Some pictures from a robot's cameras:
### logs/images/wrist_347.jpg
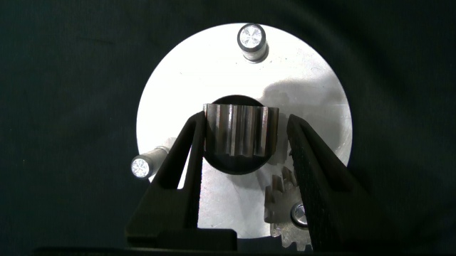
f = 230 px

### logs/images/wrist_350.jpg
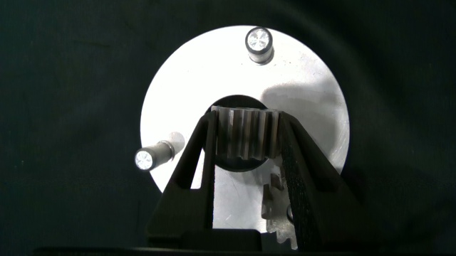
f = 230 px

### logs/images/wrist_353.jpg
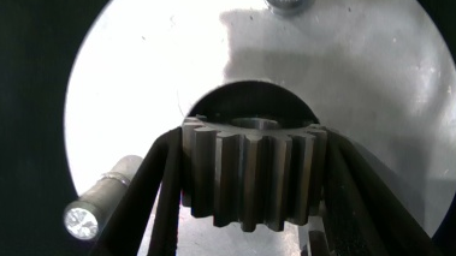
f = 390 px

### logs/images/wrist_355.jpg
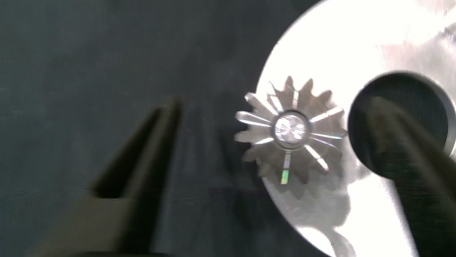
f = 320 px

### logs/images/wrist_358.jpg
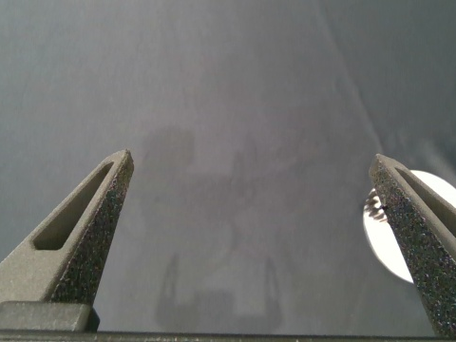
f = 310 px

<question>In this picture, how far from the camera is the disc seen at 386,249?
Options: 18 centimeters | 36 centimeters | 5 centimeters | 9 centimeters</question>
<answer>36 centimeters</answer>
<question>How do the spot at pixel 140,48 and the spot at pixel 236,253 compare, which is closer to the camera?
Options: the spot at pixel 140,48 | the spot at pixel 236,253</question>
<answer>the spot at pixel 236,253</answer>
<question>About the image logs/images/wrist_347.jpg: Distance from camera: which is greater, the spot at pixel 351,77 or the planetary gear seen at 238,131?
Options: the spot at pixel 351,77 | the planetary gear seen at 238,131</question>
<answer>the spot at pixel 351,77</answer>
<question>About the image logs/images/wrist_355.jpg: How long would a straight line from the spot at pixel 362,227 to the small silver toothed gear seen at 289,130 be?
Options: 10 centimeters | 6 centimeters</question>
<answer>6 centimeters</answer>
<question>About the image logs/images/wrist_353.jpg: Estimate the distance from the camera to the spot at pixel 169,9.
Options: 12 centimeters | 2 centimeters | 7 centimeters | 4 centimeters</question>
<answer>12 centimeters</answer>
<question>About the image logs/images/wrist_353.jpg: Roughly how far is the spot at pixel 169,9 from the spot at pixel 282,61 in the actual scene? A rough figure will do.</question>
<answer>4 centimeters</answer>
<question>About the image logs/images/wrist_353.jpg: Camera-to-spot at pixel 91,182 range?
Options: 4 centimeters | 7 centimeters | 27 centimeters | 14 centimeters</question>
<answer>14 centimeters</answer>
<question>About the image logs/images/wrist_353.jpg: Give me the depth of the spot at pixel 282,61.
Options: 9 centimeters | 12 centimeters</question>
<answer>12 centimeters</answer>
